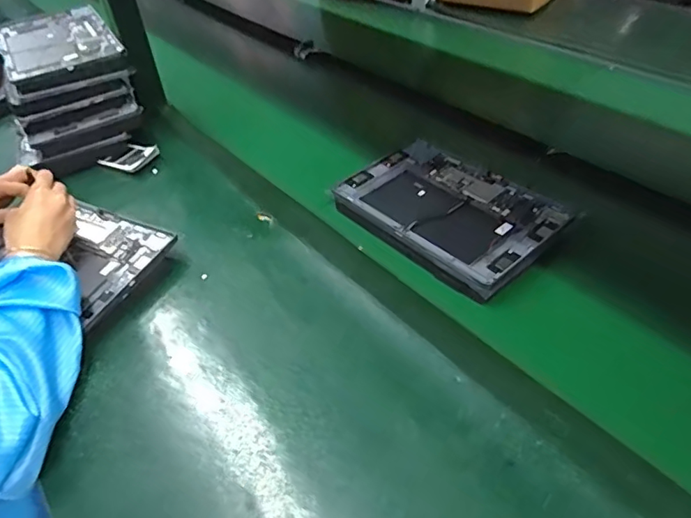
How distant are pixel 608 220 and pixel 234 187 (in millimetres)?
513

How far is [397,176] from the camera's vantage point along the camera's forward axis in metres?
0.704

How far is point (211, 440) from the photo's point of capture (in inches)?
18.30

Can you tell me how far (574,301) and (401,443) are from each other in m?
0.248

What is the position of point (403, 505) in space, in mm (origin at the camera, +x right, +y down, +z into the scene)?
(45, 192, 405)

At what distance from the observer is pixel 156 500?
42.9cm

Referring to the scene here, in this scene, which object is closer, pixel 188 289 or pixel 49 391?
pixel 49 391

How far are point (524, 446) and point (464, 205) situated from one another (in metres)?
0.313

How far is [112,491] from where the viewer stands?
43.9 cm

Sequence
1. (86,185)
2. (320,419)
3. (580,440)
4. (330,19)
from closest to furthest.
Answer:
(580,440) < (320,419) < (86,185) < (330,19)

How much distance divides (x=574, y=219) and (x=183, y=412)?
0.473m

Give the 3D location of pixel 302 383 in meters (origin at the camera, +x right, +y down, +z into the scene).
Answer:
(-0.041, 0.120, 0.499)

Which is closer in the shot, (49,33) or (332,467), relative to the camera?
(332,467)

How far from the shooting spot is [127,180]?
79.7cm

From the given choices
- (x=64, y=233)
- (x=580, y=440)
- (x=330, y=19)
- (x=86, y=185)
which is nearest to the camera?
(x=580, y=440)

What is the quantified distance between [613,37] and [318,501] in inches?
49.54

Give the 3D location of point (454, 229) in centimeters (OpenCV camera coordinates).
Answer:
(12.8, -3.5, 61.7)

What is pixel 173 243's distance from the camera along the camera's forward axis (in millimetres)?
628

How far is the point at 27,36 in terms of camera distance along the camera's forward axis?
88.2 cm

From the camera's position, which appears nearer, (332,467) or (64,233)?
(332,467)

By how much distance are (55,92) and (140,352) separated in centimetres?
48.1

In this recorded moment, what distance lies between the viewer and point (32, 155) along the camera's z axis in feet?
2.691

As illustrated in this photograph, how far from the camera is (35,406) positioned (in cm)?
45.1
